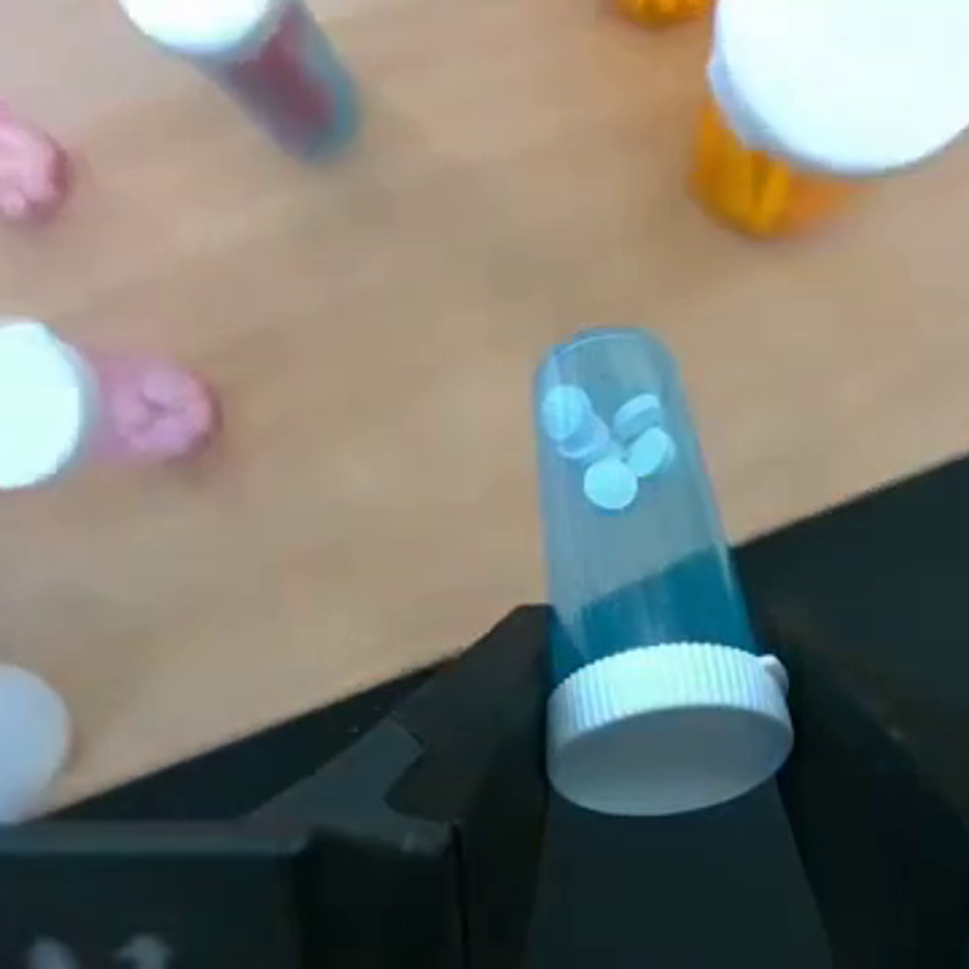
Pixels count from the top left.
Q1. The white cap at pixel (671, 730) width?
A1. ~2.4 centimetres.

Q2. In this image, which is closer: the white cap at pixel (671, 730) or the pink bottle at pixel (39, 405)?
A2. The white cap.

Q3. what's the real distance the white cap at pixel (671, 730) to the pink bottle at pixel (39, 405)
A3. ~11.6 centimetres.

